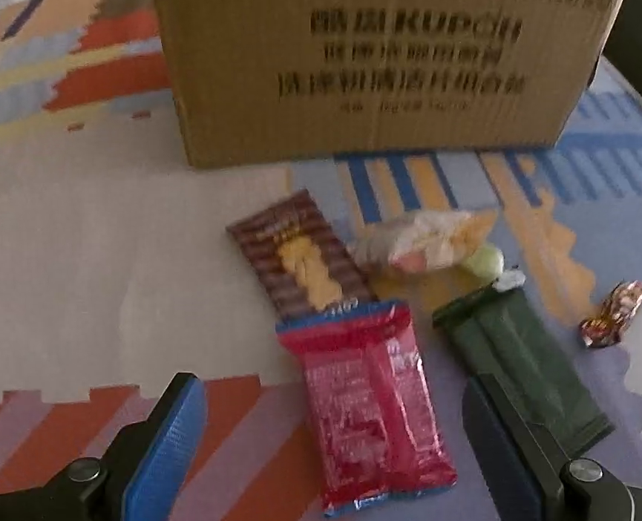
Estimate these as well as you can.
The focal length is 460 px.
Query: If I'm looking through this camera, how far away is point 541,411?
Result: Roughly 6.5 inches.
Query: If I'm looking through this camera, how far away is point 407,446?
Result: Roughly 6.2 inches.
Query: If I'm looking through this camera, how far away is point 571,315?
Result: Roughly 8.0 inches.
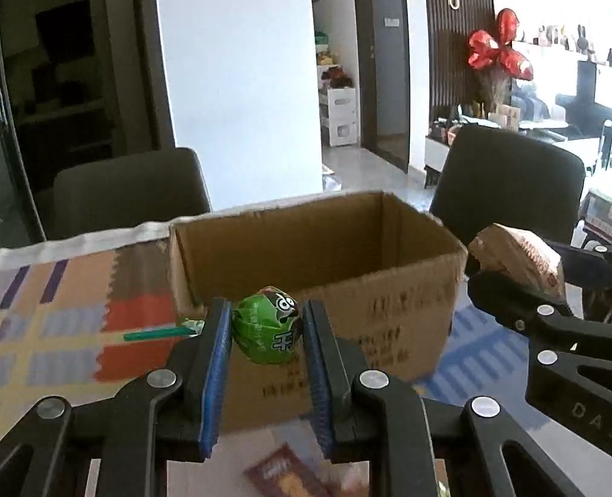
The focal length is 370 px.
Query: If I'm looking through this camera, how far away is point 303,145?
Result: Roughly 59.5 inches.
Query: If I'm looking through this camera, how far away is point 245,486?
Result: Roughly 10.3 inches.
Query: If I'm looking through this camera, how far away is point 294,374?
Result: Roughly 11.2 inches.
